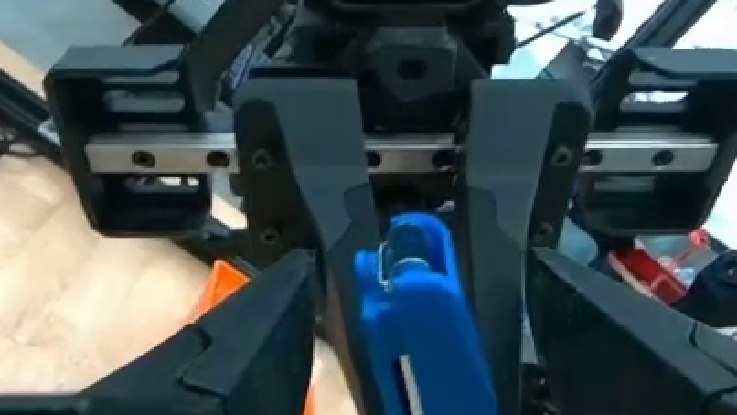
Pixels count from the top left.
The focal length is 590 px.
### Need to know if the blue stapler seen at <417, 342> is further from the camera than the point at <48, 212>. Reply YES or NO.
NO.

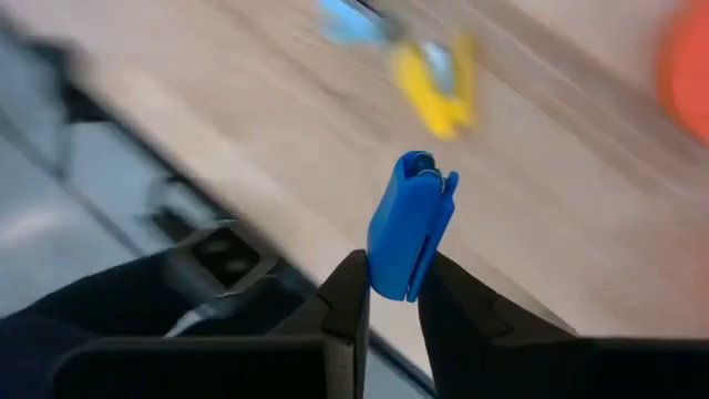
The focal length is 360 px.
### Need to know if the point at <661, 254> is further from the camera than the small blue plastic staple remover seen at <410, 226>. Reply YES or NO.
YES.

